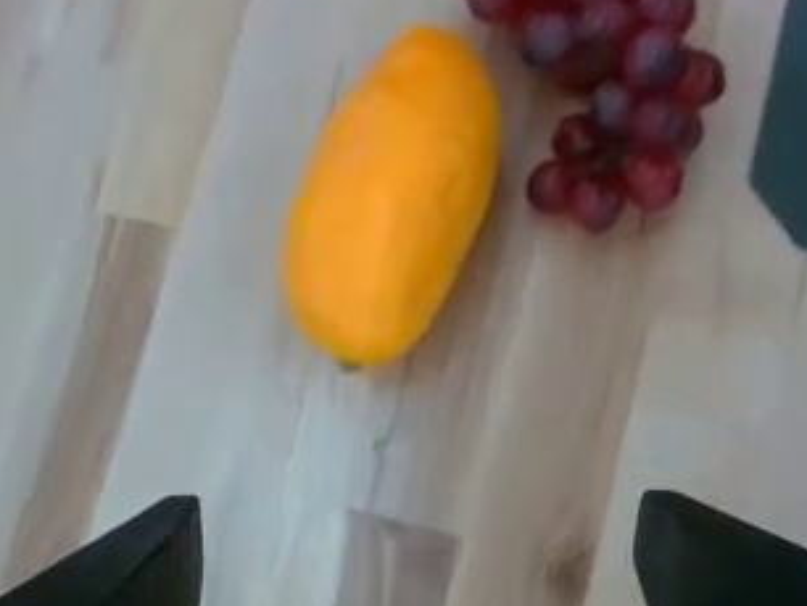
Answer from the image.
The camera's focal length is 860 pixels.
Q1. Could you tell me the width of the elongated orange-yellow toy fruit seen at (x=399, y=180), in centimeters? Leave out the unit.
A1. 5.7

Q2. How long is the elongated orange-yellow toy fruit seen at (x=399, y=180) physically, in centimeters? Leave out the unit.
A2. 11.0

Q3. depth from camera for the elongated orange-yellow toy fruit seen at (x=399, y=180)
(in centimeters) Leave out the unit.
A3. 26.6

